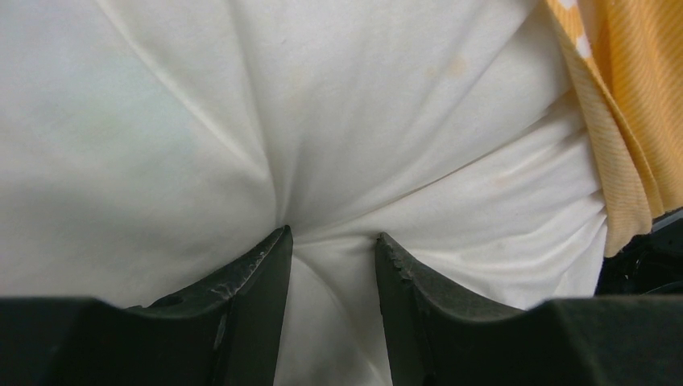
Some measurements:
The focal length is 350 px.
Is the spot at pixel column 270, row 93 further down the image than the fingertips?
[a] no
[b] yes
a
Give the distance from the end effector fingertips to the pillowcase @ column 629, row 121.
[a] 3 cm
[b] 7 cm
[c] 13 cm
c
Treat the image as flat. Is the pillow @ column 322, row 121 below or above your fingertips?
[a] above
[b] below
a
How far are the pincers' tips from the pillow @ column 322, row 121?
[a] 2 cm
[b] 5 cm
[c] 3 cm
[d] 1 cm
b
